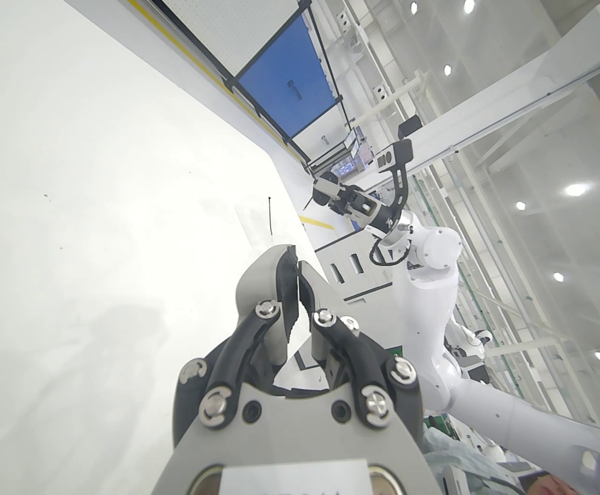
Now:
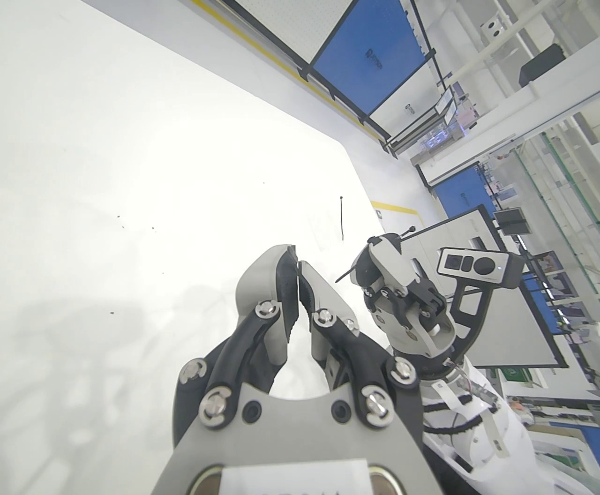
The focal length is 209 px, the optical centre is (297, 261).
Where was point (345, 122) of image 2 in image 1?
[270, 139]
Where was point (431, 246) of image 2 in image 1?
[344, 253]
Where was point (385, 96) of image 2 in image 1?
[305, 125]
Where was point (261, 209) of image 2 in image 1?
[189, 198]
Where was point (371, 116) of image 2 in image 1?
[293, 139]
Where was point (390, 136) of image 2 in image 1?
[310, 159]
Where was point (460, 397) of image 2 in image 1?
hidden
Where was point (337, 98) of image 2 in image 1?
[262, 115]
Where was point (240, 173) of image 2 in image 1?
[164, 158]
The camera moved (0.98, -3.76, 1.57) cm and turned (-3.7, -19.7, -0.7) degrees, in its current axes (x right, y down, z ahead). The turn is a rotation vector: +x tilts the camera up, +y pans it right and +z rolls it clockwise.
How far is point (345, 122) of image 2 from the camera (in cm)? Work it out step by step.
Match in image 1: (270, 139)
Lens distortion: small
Without the rotation = (270, 139) rotated by (3.7, 19.7, 0.7) degrees = (345, 118)
Parallax in y = 118 − 122 = -4 px, too small to triangulate
Depth by eye ≈ 235.6 cm
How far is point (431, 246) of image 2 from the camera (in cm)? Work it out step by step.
Match in image 1: (344, 253)
Lens distortion: small
Without the rotation = (344, 253) rotated by (3.7, 19.7, 0.7) degrees = (430, 238)
Parallax in y = 238 − 246 = -8 px, too small to triangulate
Depth by eye ≈ 100.8 cm
